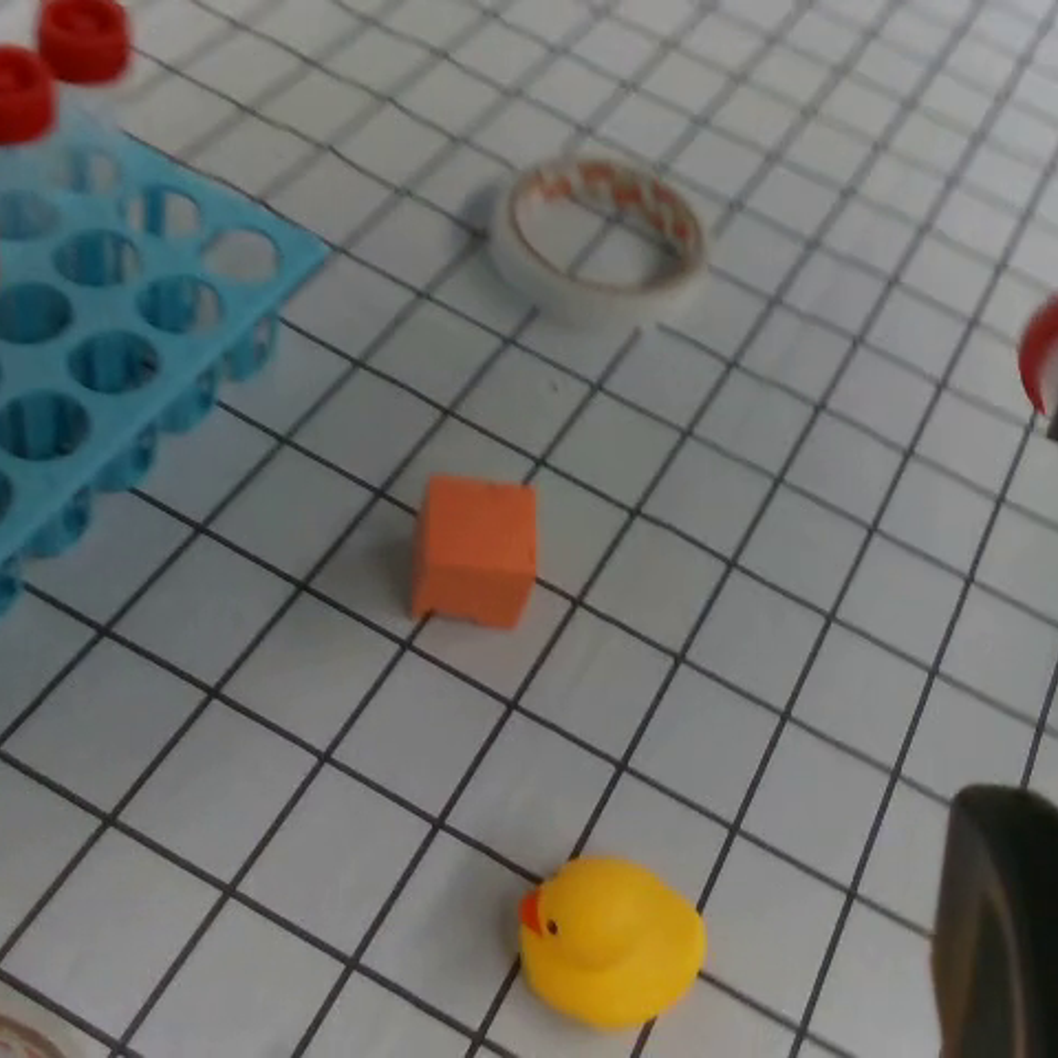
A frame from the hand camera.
What's the grasp width for the orange cube at (474,554)?
3.8 cm

depth of the orange cube at (474,554)
41.4 cm

